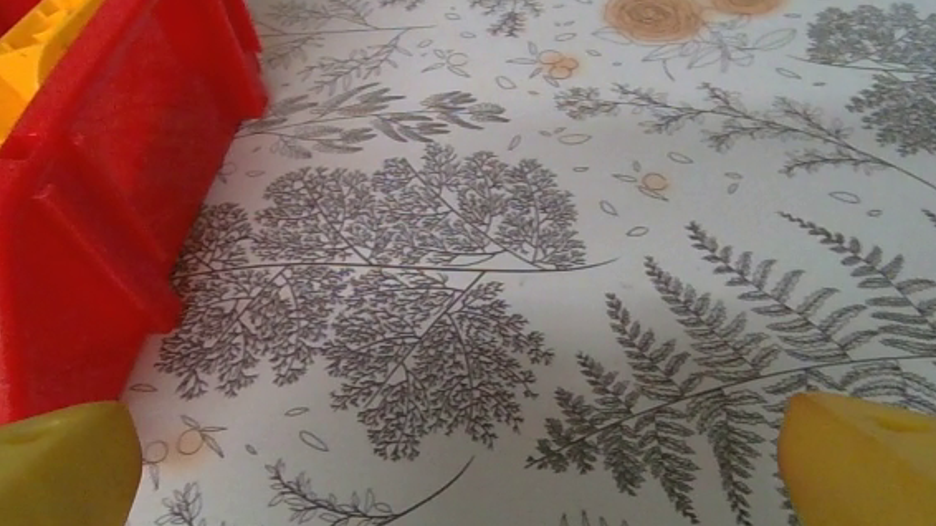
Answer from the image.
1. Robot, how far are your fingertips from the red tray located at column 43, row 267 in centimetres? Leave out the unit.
9.9
